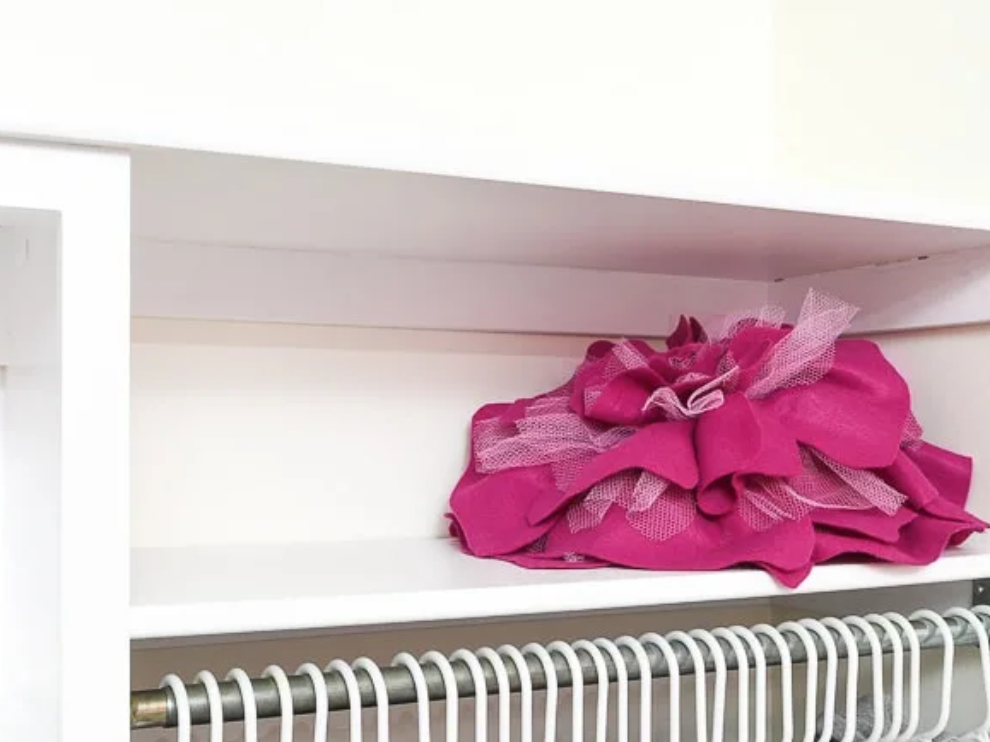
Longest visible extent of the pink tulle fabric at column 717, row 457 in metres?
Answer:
about 0.40 m
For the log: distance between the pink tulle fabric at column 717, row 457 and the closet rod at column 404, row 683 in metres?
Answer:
about 0.30 m
